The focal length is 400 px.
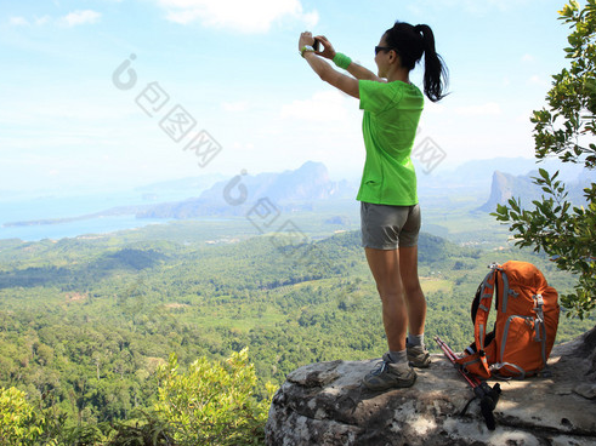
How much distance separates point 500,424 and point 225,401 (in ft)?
30.7

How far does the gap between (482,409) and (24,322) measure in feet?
267

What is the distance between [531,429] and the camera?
2.49 meters

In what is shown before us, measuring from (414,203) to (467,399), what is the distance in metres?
1.39

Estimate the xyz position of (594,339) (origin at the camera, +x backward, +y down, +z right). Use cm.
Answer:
(-330, 92, 233)

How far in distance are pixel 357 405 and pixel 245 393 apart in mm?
9104

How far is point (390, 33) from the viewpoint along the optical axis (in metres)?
2.91

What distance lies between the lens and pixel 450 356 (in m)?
3.46

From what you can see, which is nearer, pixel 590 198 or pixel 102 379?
pixel 590 198

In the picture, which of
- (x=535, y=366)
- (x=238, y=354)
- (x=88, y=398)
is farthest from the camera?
(x=88, y=398)

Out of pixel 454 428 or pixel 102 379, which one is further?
pixel 102 379

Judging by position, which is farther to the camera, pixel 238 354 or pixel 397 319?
pixel 238 354

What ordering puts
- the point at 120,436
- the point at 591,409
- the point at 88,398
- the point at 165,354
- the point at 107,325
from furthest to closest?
the point at 107,325
the point at 165,354
the point at 88,398
the point at 120,436
the point at 591,409

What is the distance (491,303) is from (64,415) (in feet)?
12.2

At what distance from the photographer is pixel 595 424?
2.39 metres

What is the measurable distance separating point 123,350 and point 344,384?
62.7 m

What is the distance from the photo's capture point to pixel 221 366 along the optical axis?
40.1 feet

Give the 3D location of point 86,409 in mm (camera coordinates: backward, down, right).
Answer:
(-36133, 17308, -19660)

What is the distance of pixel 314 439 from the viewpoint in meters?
2.89

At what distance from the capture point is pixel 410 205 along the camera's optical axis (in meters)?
2.95

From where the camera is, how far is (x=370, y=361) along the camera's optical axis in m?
3.69

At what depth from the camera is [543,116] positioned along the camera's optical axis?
14.8 ft

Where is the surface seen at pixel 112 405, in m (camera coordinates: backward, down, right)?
(-39.70, 18.57, -18.93)
